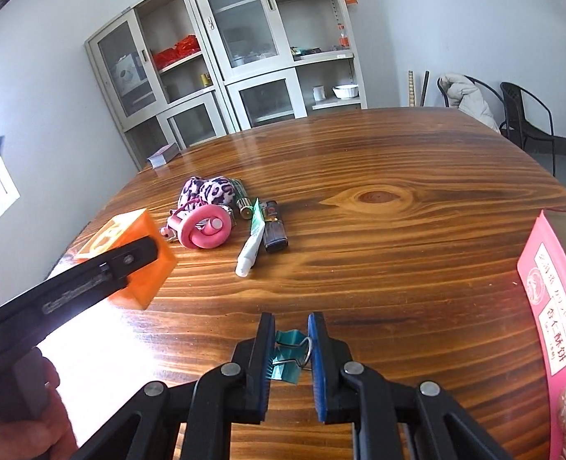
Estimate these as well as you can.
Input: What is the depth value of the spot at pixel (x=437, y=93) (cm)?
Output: 149.4
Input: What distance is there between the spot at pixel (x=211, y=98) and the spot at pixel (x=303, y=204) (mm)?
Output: 1448
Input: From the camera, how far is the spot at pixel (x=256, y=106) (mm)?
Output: 1523
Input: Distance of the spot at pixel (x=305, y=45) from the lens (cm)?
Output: 141.3
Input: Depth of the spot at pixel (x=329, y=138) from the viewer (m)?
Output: 0.459
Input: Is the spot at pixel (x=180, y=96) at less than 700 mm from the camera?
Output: No
